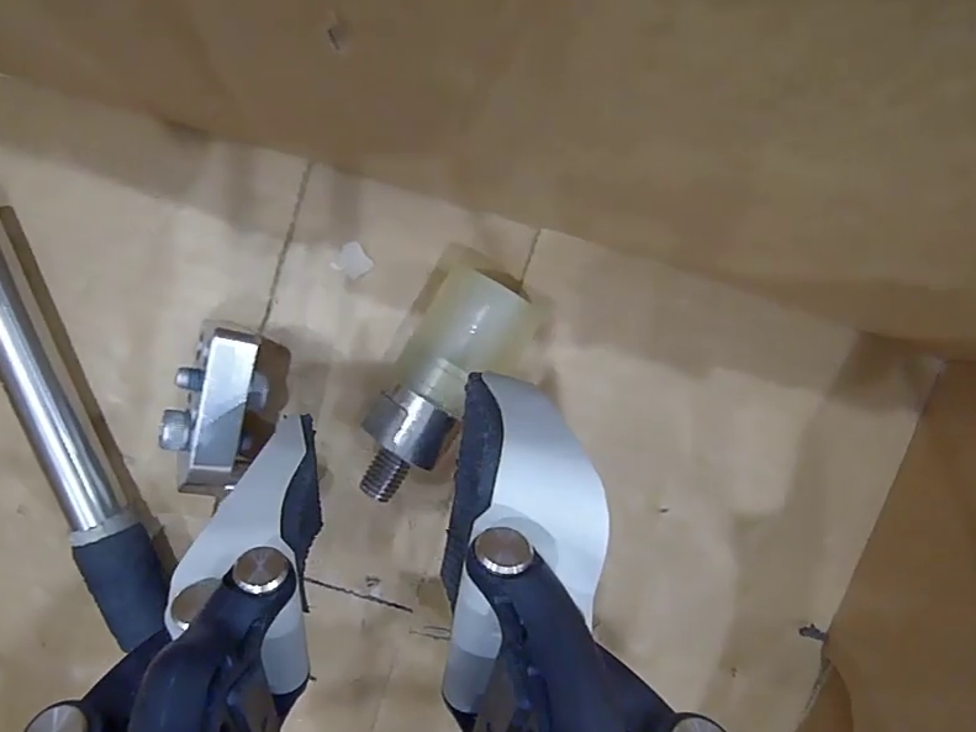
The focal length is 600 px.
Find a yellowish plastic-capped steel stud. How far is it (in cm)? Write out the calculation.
Position in the image: (455, 340)
Edges: (377, 499), (503, 278)
Span in the image = sqrt((503 - 377)^2 + (499 - 278)^2) = 254 px
Real span ≈ 6.2 cm
Distance = focal length * real span / span in the image = 600 * 6.2 / 254 = 14.6 cm
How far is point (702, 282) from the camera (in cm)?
14.5
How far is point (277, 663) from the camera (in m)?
0.084
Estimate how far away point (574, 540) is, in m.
0.088
